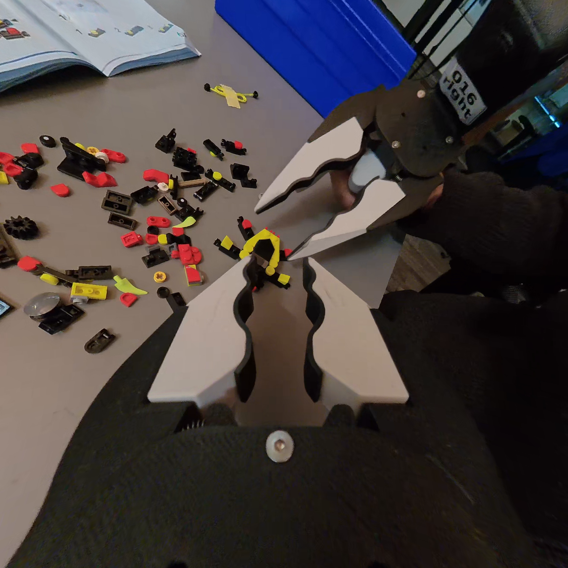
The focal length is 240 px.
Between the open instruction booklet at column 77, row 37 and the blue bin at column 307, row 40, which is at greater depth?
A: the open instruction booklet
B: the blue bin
B: the blue bin
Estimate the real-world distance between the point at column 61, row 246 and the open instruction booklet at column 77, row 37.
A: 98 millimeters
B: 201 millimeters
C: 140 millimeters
B: 201 millimeters
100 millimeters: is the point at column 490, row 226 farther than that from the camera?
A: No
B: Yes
B: Yes
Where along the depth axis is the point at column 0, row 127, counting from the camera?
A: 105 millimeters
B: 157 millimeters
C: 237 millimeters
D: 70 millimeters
B: 157 millimeters
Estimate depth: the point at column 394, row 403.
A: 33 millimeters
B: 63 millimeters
B: 63 millimeters
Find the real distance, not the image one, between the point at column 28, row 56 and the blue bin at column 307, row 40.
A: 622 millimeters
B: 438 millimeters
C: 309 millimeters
C: 309 millimeters
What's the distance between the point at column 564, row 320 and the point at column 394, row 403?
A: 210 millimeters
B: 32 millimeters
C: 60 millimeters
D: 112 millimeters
A: 210 millimeters
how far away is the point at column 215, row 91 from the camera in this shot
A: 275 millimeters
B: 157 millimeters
A: 275 millimeters
